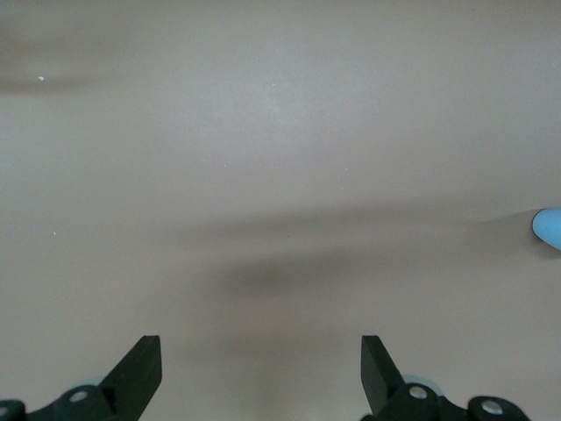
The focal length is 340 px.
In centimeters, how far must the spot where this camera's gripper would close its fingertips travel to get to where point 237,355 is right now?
49.7

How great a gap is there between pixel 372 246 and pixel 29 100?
59.7cm

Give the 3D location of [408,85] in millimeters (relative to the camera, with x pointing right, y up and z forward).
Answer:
(193, 200, 524)

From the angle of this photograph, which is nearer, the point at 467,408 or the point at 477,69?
the point at 467,408

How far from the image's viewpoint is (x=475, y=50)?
514 mm

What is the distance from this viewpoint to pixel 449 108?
53.1 centimetres

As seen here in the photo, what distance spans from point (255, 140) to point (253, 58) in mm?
123

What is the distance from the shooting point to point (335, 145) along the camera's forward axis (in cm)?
54.2

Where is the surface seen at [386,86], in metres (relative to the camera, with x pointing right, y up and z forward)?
(0.159, 0.198, 0.524)

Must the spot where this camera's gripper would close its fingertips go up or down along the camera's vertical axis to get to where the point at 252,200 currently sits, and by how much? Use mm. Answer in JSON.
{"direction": "up", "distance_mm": 85}

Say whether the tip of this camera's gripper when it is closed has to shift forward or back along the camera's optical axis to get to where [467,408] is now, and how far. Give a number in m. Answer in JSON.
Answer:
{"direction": "back", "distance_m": 0.062}

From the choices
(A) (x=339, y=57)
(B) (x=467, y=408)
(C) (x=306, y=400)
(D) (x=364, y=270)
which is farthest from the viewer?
(C) (x=306, y=400)

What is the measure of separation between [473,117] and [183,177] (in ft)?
1.552

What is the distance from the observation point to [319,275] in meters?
0.586

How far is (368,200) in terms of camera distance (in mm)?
560

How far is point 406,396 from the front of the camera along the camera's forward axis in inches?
4.03

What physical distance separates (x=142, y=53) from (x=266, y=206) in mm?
301

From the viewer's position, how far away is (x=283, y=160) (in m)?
0.546

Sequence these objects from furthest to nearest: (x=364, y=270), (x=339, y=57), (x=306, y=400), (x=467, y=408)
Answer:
1. (x=306, y=400)
2. (x=364, y=270)
3. (x=339, y=57)
4. (x=467, y=408)

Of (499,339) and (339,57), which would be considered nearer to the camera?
(339,57)

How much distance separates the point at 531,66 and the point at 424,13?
186mm

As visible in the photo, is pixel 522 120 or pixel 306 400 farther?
pixel 306 400

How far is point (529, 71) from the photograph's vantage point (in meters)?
0.520

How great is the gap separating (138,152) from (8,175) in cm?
21.9

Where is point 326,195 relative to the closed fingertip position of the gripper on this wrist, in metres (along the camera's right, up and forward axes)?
(0.081, 0.094, 0.393)

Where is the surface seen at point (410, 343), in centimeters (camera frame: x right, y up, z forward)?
(23.1, -23.4, 61.2)

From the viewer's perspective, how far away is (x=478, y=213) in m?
0.566
